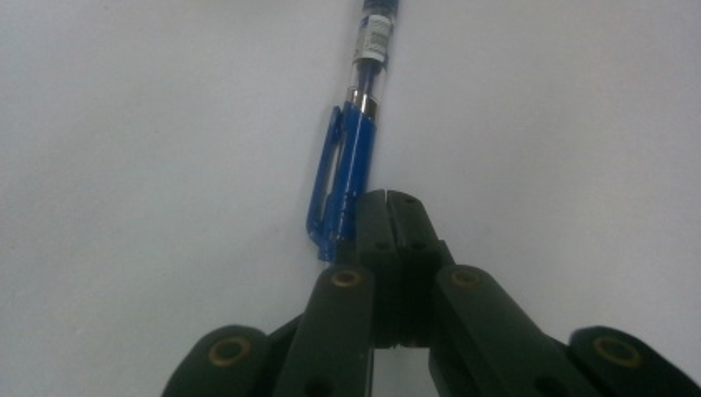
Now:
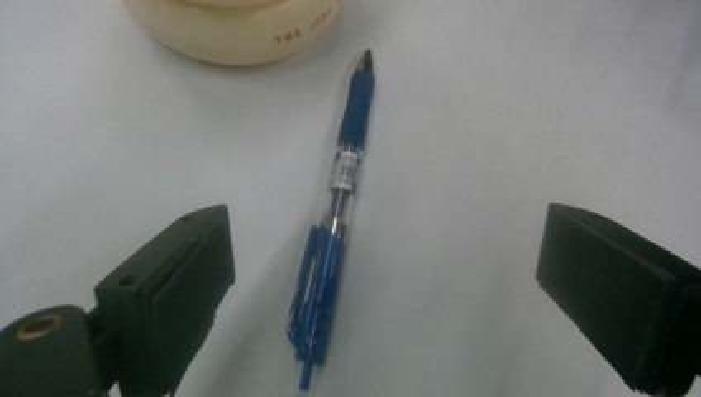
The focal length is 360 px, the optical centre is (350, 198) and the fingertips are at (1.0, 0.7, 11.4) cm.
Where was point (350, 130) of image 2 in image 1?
out of view
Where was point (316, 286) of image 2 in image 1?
[342, 175]
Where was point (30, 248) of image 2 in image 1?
out of view
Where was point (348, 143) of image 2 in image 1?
[377, 5]
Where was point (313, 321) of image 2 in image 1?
[339, 215]
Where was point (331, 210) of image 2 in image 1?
[359, 86]
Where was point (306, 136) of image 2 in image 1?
[323, 10]
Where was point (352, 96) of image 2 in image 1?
out of view
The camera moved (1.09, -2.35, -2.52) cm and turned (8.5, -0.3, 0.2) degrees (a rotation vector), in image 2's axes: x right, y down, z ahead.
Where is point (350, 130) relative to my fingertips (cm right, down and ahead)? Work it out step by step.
In image 1: out of view, so can't triangulate
Depth by eye ≈ 15.7 cm
Right of the camera = (x − centre x) × depth ÷ focal length = (350 − 350) × 15.7 ÷ 360 = 0.0 cm
Down from the camera = (y − centre y) × depth ÷ focal length = (130 − 198) × 15.7 ÷ 360 = -3.0 cm
From the fingertips = (right, down, depth) − fingertips = (0.0, -3.0, 15.7) − (1.0, 0.7, 11.4) = (-1.0, -3.7, 4.3) cm
Between the fingers? no
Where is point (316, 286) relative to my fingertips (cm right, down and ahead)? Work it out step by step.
In image 1: (342, 175)
Lens distortion: small
Corrected for the turn = (342, 175) rotated by (-8.5, 0.3, -0.2) degrees = (344, 229)
Disparity in y = 229 − 286 = -57 px
Pixels from centre = 229 − 198 = 31 px
Depth = (focal length × move down − pixels from centre × move ahead) ÷ disparity = (360 × (-2.35) − 31 × (-2.52)) ÷ (-57) = (-846 − (-78.12)) ÷ (-57) = -767.88 ÷ (-57) = 13.5 cm
Right of the camera = (x − centre x) × depth ÷ focal length = (316 − 350) × 13.5 ÷ 360 = -1.3 cm
Down from the camera = (y − centre y) × depth ÷ focal length = (286 − 198) × 13.5 ÷ 360 = 3.3 cm
From the fingertips = (right, down, depth) − fingertips = (-1.3, 3.3, 13.5) − (1.0, 0.7, 11.4) = (-2.3, 2.6, 2.1) cm
Between the fingers? no
